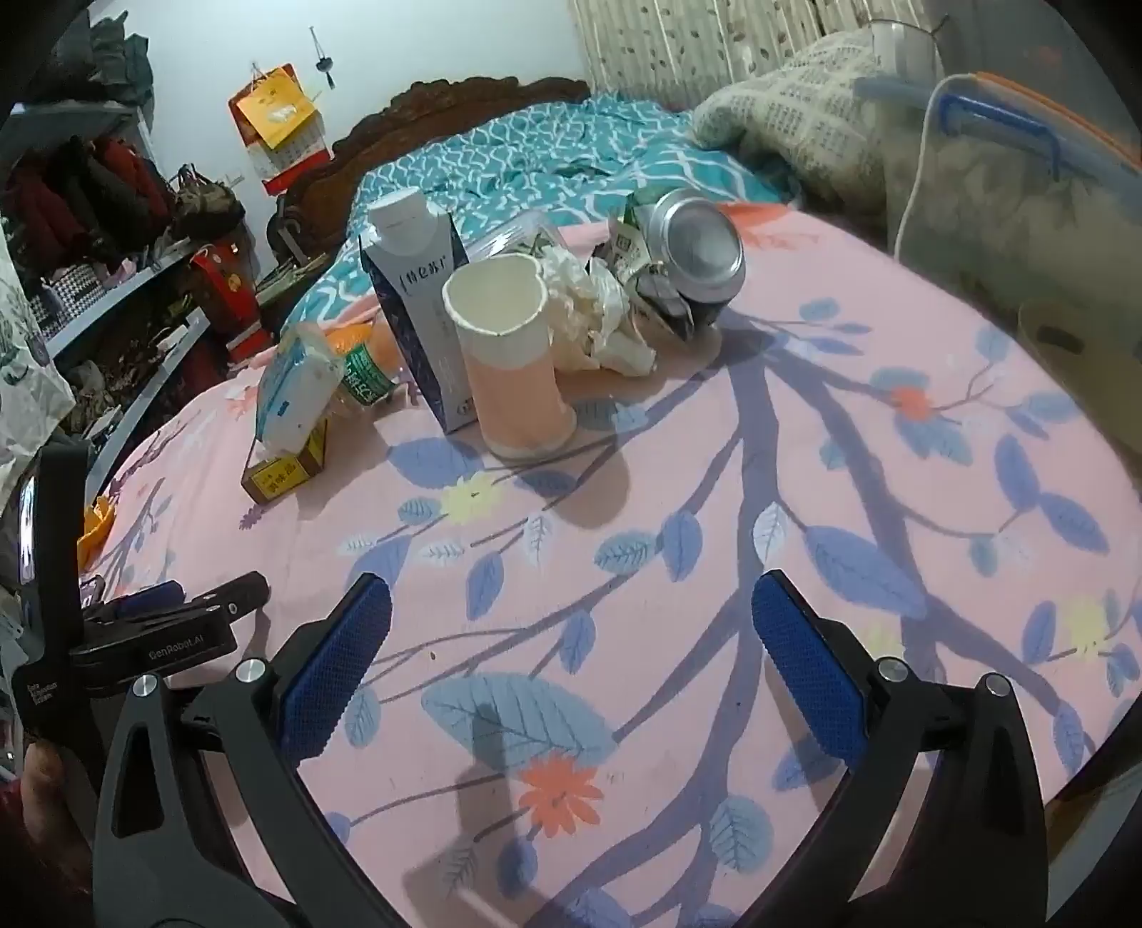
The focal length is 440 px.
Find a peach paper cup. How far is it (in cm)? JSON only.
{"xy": [518, 372], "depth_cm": 17.9}
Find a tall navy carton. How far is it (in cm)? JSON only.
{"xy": [422, 308], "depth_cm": 20.0}
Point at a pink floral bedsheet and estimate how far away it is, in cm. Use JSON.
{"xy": [714, 500], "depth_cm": 17.3}
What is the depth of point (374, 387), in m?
0.278
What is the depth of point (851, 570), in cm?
13.4
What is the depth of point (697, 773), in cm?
10.4
